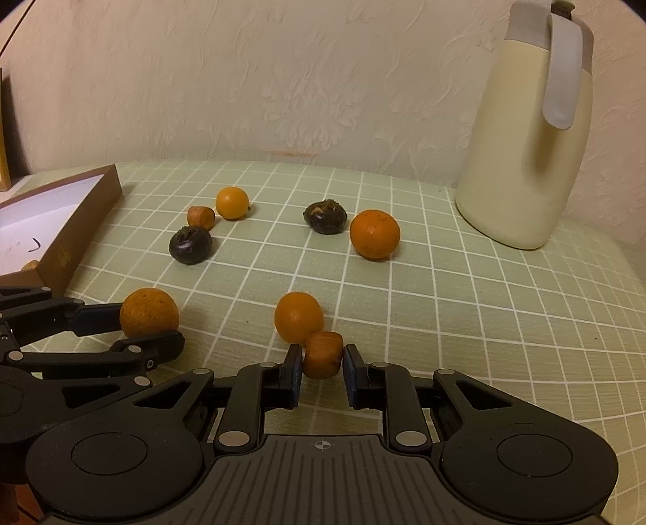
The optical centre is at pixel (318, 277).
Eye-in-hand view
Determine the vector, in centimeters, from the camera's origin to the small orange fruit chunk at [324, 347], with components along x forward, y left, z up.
(13.9, 0.0, -3.2)
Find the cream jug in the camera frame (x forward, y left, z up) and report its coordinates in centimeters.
(19.4, -18.7, 14.0)
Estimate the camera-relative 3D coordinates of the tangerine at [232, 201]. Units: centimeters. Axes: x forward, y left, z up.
(27.8, 8.8, 7.5)
